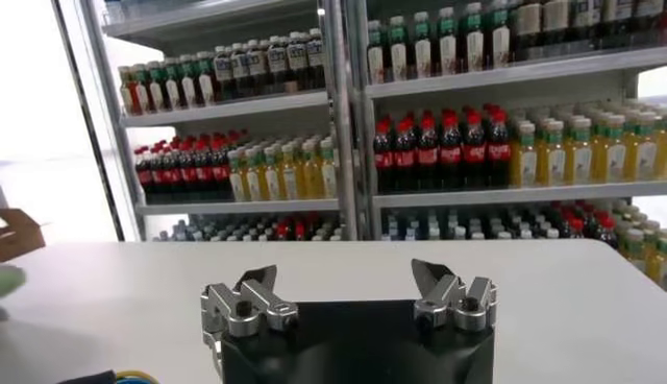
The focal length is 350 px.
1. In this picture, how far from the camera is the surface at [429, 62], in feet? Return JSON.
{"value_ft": 3.5}
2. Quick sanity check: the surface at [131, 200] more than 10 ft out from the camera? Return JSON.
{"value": false}
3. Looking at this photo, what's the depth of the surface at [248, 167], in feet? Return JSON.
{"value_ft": 4.2}
